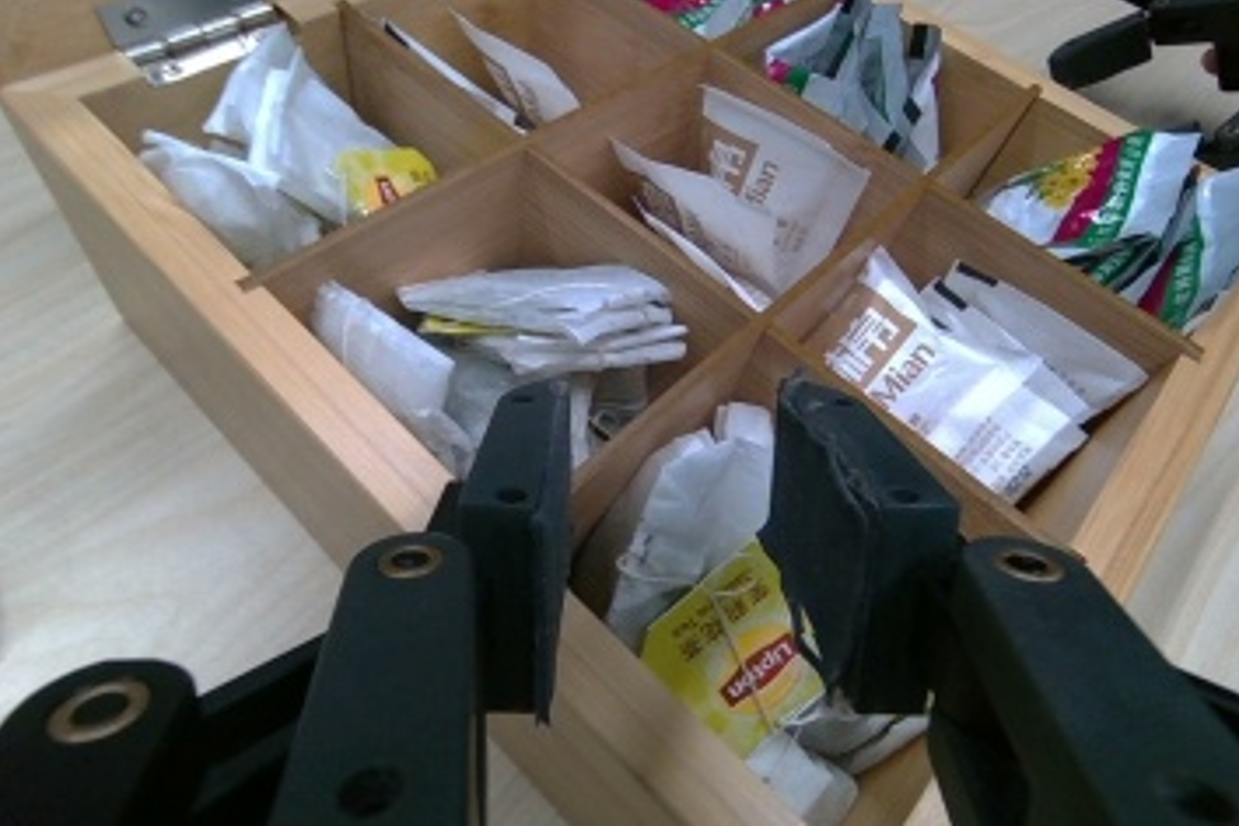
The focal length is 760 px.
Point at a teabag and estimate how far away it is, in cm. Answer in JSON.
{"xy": [1100, 372], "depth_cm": 17.7}
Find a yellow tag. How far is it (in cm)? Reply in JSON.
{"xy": [729, 663], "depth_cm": 12.2}
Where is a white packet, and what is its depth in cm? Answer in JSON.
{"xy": [526, 82], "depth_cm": 21.4}
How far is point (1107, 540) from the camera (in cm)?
13.6
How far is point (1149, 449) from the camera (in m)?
0.149
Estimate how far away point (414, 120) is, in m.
0.196
